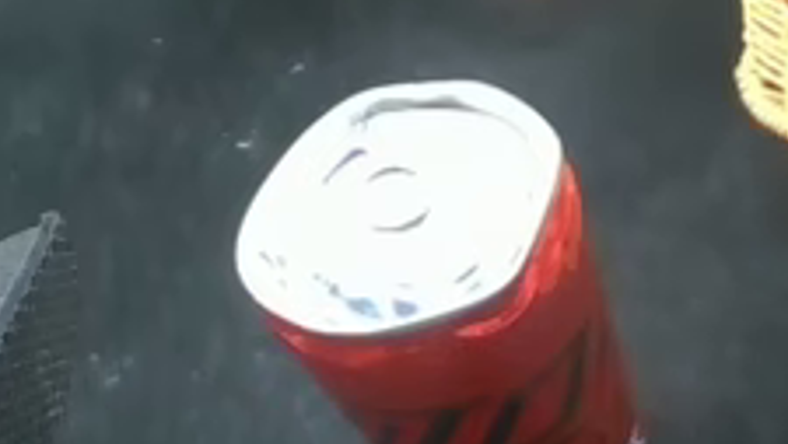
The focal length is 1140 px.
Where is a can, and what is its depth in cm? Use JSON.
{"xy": [471, 347], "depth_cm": 18.7}
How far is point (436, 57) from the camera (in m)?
0.413
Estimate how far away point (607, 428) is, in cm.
23.2
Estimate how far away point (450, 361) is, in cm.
18.8
